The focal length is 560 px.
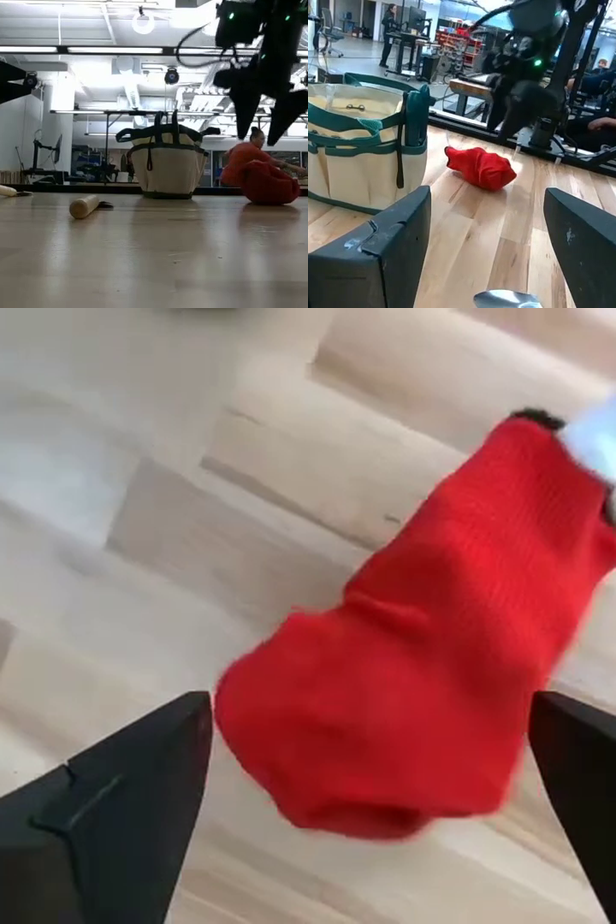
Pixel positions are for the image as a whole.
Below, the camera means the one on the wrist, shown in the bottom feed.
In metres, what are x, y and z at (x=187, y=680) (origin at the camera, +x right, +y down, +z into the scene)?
(-0.046, 0.025, 0.216)

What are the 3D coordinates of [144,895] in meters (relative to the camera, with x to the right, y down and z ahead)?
(-0.023, 0.039, 0.077)

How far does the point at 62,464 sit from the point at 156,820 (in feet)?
0.577

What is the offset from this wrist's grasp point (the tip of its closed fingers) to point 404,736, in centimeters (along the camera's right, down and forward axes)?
(1.0, 1.3, 3.4)

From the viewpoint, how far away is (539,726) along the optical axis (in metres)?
0.102

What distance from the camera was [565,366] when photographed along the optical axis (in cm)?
19.1

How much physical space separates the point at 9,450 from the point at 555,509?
197 millimetres

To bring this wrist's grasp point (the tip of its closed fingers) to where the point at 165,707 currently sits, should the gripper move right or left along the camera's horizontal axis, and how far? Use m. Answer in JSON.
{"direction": "left", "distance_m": 0.040}

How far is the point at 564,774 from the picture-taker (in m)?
0.092

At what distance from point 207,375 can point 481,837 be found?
202 millimetres

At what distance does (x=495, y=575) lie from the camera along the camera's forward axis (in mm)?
140

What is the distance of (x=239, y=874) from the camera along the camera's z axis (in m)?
0.221

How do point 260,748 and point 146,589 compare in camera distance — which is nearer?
point 260,748

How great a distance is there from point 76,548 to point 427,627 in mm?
144

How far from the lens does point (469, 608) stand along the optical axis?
13.8 cm

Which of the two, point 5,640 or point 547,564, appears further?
point 5,640

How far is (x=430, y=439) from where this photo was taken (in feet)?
0.651

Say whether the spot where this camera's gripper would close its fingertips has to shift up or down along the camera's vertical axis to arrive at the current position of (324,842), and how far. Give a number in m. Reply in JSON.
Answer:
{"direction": "down", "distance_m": 0.070}

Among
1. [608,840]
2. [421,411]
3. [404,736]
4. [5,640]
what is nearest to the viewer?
[608,840]

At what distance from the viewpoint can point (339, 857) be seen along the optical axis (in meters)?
0.216

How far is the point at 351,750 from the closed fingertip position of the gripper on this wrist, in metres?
0.039

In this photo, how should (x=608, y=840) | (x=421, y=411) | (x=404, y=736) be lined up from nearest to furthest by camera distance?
1. (x=608, y=840)
2. (x=404, y=736)
3. (x=421, y=411)

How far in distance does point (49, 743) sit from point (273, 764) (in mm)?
122

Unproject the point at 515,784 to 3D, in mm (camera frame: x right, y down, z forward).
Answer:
(79, 64, 206)

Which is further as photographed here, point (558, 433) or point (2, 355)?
point (2, 355)

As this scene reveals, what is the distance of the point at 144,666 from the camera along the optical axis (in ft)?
0.714

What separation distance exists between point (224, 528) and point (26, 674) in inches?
3.91
